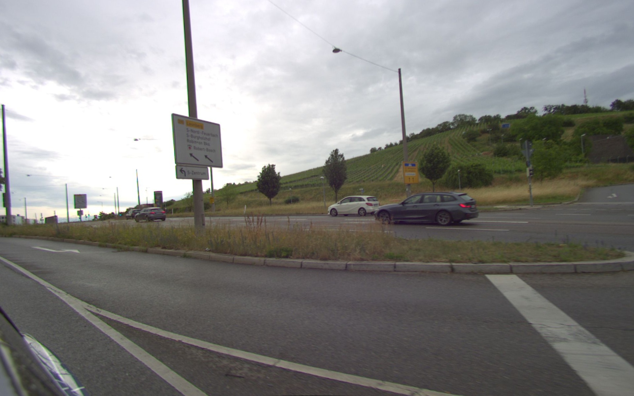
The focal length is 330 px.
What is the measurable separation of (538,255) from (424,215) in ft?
26.4

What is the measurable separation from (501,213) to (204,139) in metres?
12.3

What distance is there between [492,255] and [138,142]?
141ft

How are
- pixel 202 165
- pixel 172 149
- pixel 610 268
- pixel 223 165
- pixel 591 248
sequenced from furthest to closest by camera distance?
pixel 223 165
pixel 202 165
pixel 172 149
pixel 591 248
pixel 610 268

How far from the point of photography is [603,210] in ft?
62.3

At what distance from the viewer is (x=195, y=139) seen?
12580 millimetres

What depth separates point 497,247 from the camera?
24.9 ft

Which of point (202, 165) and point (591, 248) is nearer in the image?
point (591, 248)

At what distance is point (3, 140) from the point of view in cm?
3165

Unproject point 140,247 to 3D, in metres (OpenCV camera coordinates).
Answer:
(-6.22, 1.78, 11.92)

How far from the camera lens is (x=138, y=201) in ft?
252

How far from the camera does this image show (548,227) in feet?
39.5

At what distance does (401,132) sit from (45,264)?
941 inches

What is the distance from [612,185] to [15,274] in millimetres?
58035

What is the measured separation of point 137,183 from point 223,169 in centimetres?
7357

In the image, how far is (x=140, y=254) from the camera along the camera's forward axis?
11331 mm

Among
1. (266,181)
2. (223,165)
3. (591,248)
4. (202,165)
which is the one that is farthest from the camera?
(266,181)

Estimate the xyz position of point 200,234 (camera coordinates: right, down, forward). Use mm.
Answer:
(-4034, 1311, 11899)

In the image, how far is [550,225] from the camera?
1245 centimetres

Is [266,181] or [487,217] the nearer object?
[487,217]

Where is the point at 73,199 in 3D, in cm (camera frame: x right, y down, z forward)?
(-4773, 44, 6600)

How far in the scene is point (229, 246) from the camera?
9211 mm

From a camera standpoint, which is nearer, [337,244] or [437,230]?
[337,244]
